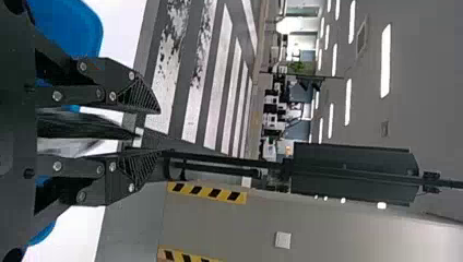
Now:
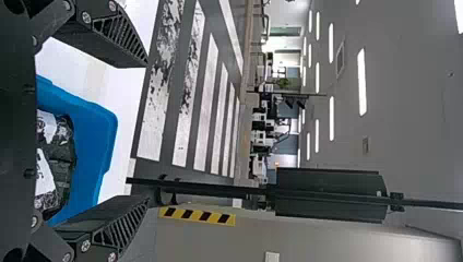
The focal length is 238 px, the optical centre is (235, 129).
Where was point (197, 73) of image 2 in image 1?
[209, 46]
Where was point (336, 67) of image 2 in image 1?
[357, 46]
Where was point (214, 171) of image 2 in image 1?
[224, 151]
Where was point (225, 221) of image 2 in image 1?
[235, 198]
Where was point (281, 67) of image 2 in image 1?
[295, 49]
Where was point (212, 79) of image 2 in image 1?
[225, 53]
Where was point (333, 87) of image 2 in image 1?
[352, 69]
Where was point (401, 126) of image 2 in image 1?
[429, 107]
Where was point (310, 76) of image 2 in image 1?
[326, 59]
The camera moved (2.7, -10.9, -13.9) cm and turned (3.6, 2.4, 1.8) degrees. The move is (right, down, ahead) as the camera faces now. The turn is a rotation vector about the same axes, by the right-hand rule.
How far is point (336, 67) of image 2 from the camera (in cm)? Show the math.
In image 1: (357, 46)
Lens distortion: small
Without the rotation = (357, 46) rotated by (-3.6, -2.4, -1.8) degrees = (340, 60)
Disparity in y = 60 - 67 = -7 px, too small to triangulate
Depth by eye ~ 630.5 cm
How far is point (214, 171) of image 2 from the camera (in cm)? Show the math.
In image 1: (224, 151)
Lens distortion: small
Without the rotation = (224, 151) rotated by (-3.6, -2.4, -1.8) degrees = (215, 167)
Disparity in y = 167 - 171 = -4 px, too small to triangulate
Depth by eye ~ 454.1 cm
